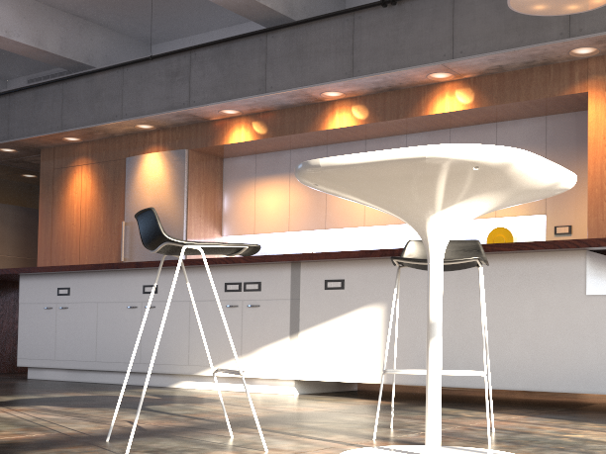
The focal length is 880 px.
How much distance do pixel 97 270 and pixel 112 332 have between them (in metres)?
0.52

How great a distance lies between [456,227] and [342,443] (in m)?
0.95

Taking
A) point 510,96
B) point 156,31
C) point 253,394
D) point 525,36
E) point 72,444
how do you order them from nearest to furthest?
1. point 72,444
2. point 253,394
3. point 525,36
4. point 510,96
5. point 156,31

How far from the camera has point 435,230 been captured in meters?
2.85

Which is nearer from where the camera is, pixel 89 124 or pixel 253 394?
pixel 253 394

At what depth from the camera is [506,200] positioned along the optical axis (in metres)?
2.82

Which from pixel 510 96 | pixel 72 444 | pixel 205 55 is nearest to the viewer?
pixel 72 444

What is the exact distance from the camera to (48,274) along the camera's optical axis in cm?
766

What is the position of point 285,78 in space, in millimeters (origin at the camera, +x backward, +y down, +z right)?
(-8432, -1388, -157)

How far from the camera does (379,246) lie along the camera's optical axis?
29.8 feet

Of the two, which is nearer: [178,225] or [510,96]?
[510,96]

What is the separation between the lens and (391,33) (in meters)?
7.76

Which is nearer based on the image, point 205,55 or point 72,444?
point 72,444

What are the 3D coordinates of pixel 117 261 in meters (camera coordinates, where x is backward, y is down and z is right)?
(-10.31, 0.41, -2.14)

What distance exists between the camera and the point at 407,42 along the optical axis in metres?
7.65

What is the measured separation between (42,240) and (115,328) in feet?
14.7

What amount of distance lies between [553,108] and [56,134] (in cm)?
577

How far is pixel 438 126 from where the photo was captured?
27.6ft

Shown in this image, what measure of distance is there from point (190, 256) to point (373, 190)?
7096 mm

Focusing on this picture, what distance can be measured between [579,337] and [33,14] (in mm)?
7293

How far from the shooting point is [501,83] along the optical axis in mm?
7607

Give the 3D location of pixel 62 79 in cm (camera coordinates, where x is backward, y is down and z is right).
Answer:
(-1028, -165, -270)

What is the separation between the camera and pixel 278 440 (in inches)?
130
